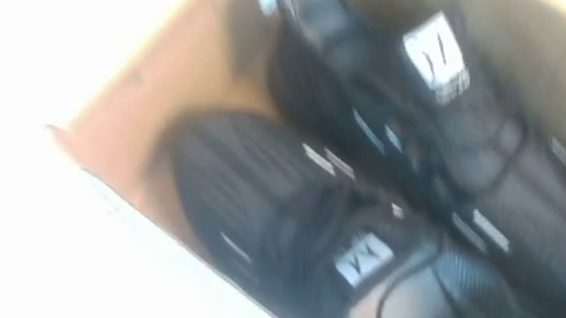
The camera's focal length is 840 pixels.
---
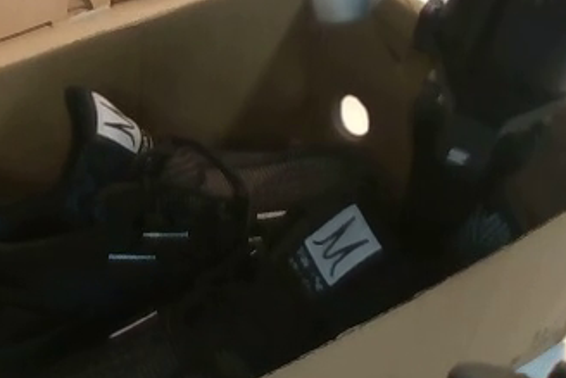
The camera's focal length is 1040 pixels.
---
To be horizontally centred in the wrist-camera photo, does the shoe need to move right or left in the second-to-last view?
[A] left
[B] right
A
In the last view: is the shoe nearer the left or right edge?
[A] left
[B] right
A
